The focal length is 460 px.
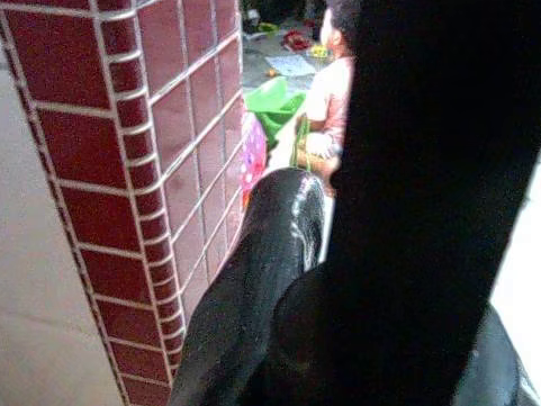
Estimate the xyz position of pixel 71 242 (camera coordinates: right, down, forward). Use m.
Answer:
(-0.138, 0.027, 0.329)

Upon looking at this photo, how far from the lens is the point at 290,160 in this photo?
98.2 cm

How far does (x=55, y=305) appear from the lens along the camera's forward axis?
0.391 meters

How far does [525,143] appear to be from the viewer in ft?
0.145

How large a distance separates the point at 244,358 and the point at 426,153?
35 millimetres

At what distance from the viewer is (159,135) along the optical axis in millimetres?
278

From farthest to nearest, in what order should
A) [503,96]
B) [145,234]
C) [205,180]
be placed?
[205,180] → [145,234] → [503,96]

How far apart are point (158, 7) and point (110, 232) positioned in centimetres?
14.7

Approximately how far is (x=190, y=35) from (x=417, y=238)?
0.277 m

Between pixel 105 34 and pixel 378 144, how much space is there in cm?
21.5

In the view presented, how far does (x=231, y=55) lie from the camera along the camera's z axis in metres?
0.373

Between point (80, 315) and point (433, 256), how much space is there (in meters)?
0.392

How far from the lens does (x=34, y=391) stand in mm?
519

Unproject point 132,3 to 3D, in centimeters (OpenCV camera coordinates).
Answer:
(-6.8, -9.8, 22.5)

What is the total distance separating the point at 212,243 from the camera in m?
0.405

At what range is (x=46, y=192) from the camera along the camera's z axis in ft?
1.006

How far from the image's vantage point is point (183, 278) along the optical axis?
352 millimetres

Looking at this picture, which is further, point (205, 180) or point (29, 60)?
point (205, 180)

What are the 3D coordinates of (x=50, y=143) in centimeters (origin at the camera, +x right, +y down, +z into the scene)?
(-13.0, -3.5, 27.8)

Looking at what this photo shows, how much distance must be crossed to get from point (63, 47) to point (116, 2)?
3.8cm

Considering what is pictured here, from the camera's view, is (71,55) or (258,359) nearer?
(258,359)

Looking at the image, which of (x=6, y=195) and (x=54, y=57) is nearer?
(x=54, y=57)

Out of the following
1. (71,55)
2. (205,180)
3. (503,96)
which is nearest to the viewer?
(503,96)
